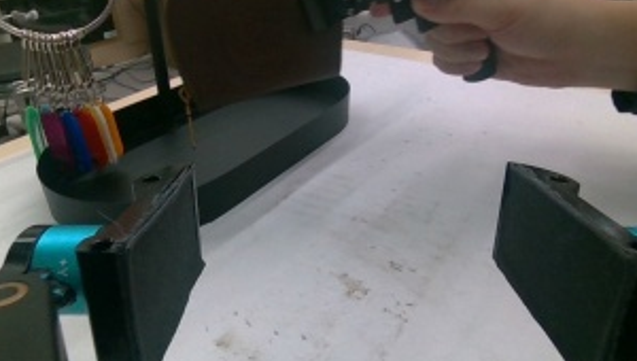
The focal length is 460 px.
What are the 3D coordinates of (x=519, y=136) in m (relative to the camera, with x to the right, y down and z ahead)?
(0.180, -0.039, 0.418)

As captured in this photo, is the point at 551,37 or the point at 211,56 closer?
the point at 211,56

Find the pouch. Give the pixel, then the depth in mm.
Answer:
(251, 30), 272 mm

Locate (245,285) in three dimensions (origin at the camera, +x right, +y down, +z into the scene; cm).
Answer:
(-4.1, 5.9, 25.8)

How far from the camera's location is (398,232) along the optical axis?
0.984 ft

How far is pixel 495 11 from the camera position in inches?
11.49

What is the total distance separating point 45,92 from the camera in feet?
1.031

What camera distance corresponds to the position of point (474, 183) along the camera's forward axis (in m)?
0.351

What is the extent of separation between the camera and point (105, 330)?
0.236 ft

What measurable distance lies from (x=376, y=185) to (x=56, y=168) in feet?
0.780

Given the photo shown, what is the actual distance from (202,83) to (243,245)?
102mm

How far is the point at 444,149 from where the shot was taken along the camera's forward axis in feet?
1.305

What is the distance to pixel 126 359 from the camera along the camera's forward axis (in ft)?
0.240

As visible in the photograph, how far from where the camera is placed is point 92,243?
7.1cm

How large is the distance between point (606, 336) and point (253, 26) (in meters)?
0.244

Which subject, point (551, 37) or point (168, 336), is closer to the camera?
point (168, 336)

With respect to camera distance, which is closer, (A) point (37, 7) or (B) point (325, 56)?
(B) point (325, 56)

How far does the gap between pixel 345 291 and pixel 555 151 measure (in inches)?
9.77

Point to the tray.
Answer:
(262, 141)
